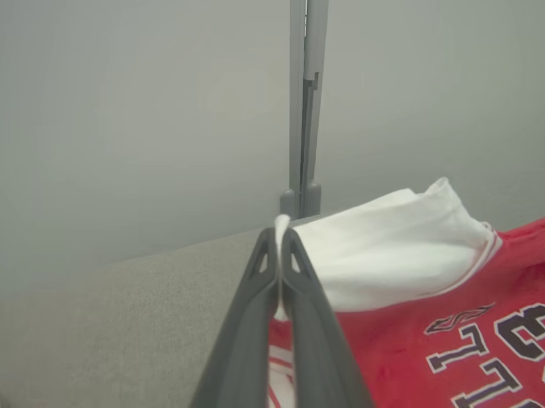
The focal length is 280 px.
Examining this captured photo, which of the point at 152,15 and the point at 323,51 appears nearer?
the point at 152,15

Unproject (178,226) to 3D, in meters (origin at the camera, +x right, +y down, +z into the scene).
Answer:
(-0.217, 0.053, 0.655)

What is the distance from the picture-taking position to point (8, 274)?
587 mm

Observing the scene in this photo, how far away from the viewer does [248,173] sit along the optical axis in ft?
2.096

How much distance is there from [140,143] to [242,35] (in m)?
0.266

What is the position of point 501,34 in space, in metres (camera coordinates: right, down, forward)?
(0.538, -0.400, 0.623)

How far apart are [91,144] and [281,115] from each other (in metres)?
0.360

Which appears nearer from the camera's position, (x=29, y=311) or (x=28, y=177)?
(x=29, y=311)

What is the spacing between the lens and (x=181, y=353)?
233 millimetres

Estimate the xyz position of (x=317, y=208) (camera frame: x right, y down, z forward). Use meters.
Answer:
(0.124, 0.014, 0.757)

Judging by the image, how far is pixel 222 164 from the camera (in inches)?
23.86

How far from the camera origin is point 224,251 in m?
0.353

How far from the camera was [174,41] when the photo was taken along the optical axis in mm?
467

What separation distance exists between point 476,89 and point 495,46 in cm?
10.0

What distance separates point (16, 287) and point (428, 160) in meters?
1.070

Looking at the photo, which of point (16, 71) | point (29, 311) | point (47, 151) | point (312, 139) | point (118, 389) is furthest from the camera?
point (312, 139)

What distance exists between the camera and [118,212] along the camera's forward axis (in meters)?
0.592

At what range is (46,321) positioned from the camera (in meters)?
0.272

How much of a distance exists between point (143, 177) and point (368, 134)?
0.518 metres

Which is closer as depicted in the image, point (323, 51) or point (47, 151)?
point (47, 151)

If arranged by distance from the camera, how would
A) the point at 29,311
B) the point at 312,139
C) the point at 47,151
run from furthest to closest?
1. the point at 312,139
2. the point at 47,151
3. the point at 29,311

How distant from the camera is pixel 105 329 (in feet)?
0.849

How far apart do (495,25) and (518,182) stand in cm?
39.2
